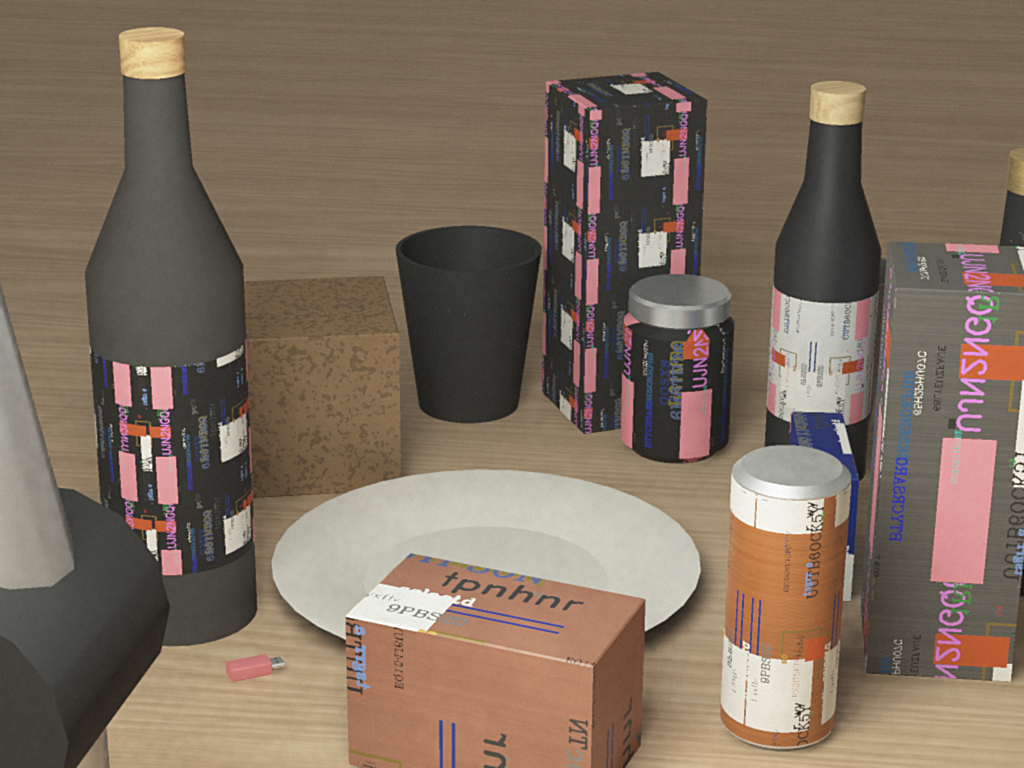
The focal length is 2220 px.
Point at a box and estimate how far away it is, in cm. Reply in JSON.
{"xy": [947, 465], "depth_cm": 104.0}
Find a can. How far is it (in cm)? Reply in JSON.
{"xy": [784, 596], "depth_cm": 98.4}
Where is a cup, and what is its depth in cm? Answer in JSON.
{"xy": [468, 318], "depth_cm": 133.5}
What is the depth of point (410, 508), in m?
1.232
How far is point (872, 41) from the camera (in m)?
2.322
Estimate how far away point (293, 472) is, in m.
1.266
